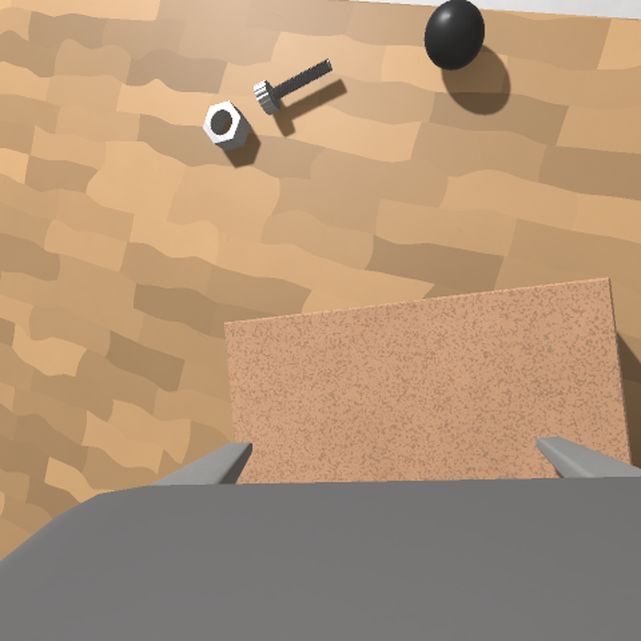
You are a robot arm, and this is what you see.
What left/right and up/down correction puts the ball dead ahead of the jaws, in mm? No need to be exact. Use a full sentence. Answer: The move is 27 millimeters to the right and 148 millimeters up.
Determine the displacement, expressed in the gripper frame, that brings the fingertips to the nut. (Unit: mm) No need to be exact. Use a full sentence. Answer: I'd say 84 millimeters to the left, 132 millimeters up and 103 millimeters forward.
How far are the pincers' tips from the bolt, in mm? No need to be exact. Tell me briefly. Answer: It measures 174 millimeters.
distance gripper fingertips→the box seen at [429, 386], in mm? No need to be exact. Tell me briefly. Answer: About 29 millimeters straight-line.
I'm trying to aim at point [558, 194] — tell me the sideways and up/down shift. (Unit: mm) No need to be exact. Tell me briefly. Answer: Translate 73 millimeters to the right and 87 millimeters up.
For the next grasp on point [76, 418], shift left or shift right? Tell me briefly. Answer: Left.
how far do the fingers have to go forward to get to point [558, 194]
(Unit: mm) No need to be exact. Tell me briefly. Answer: Something like 55 millimeters.
